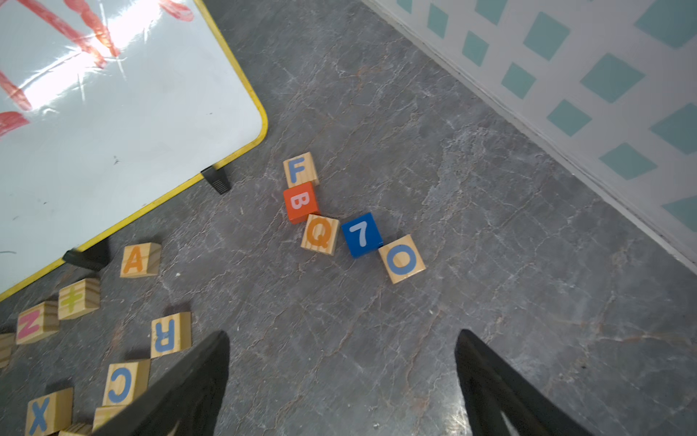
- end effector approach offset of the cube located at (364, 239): 12.1 centimeters
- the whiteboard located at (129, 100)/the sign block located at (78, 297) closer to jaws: the whiteboard
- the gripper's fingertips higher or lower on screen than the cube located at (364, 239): lower
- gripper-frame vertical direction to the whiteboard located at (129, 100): up
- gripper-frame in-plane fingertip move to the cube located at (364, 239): 1.8 centimeters to the right, 3.0 centimeters down
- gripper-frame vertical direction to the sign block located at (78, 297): down
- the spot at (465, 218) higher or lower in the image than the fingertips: higher
